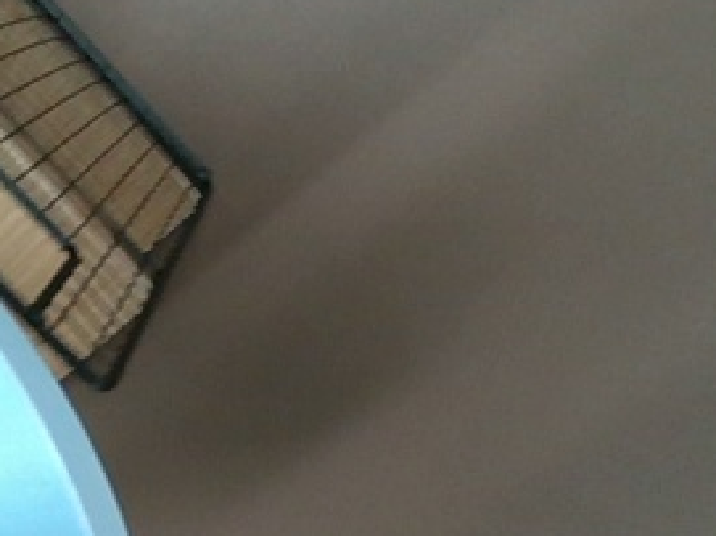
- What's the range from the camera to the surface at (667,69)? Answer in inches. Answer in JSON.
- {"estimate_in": 19.5}
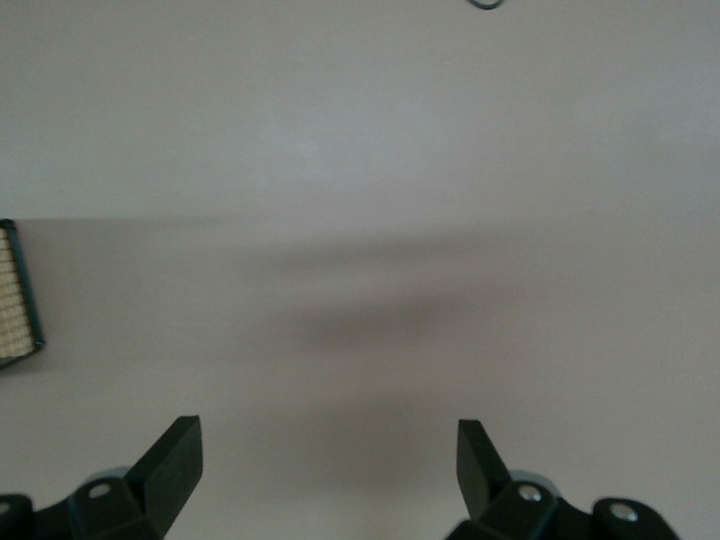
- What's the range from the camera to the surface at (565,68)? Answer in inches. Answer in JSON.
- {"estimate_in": 19.2}
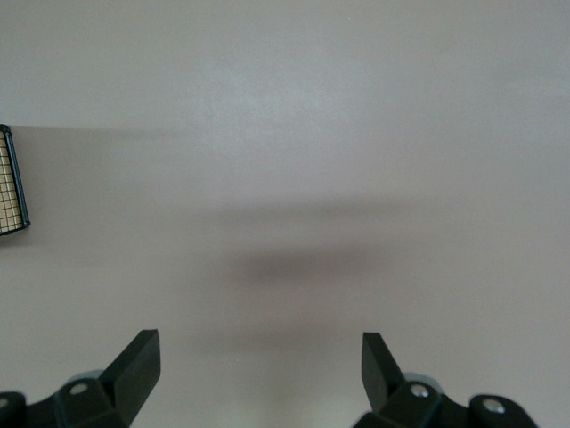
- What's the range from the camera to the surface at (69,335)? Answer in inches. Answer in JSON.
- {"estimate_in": 22.7}
